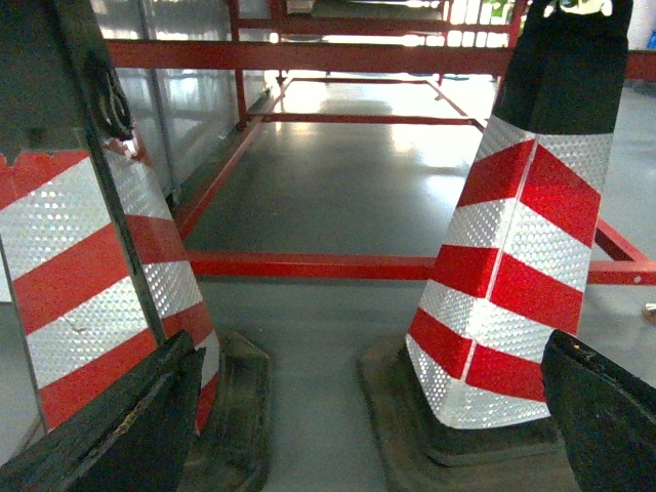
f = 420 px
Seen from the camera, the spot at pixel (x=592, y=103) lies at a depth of 43 cm.
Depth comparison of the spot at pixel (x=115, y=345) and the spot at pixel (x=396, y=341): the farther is the spot at pixel (x=396, y=341).
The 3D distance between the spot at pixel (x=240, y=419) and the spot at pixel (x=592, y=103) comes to 62 cm.
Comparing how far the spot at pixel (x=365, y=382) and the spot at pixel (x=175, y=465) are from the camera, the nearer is the spot at pixel (x=175, y=465).
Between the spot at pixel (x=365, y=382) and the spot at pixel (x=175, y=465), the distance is 72 cm.
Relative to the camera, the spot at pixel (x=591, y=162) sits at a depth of 46 cm.
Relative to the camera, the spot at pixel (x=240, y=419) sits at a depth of 64 cm.
